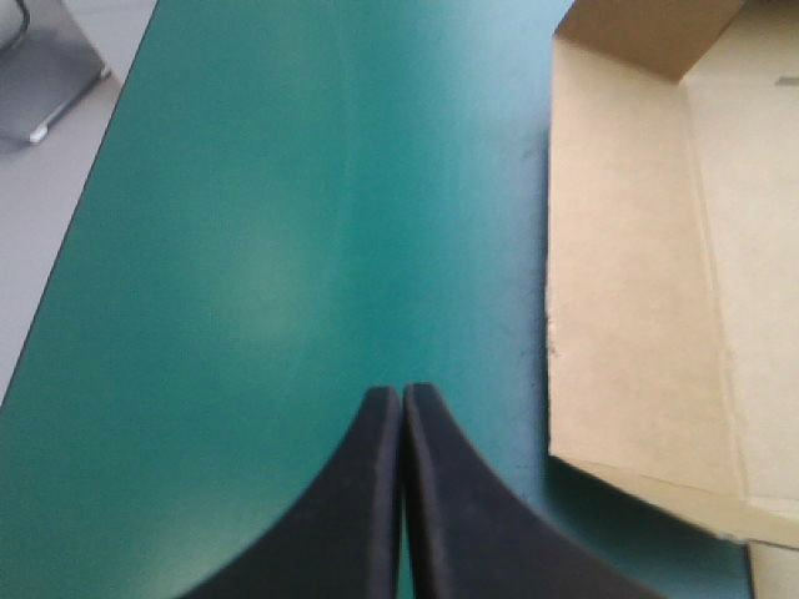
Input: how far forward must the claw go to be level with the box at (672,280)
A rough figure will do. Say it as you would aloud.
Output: two hundred fourteen millimetres
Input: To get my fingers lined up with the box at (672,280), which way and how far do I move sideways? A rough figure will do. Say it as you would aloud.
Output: one hundred fifty-two millimetres right
